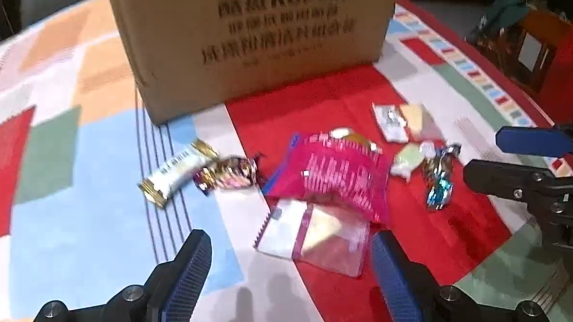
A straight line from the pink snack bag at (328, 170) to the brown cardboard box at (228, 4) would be 12.7 cm long.
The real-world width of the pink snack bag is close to 4.2 cm.
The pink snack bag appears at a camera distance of 17.6 cm.
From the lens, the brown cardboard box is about 17.7 cm away.
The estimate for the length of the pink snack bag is 6.7 cm.
